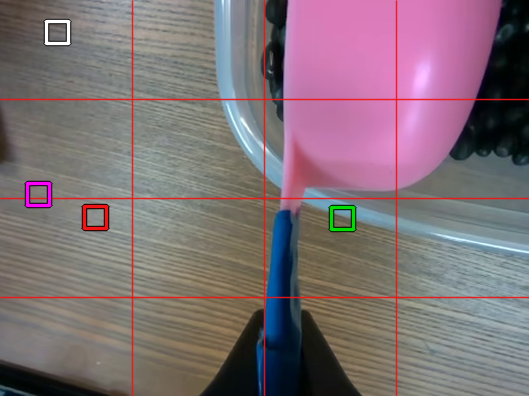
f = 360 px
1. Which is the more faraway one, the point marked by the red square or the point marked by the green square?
point marked by the red square
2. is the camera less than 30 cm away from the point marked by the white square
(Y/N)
Y
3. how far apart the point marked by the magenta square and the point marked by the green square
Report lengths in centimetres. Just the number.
20.1
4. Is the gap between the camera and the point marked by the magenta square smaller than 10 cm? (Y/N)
N
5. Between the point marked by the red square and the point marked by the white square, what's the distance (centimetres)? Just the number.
11.4
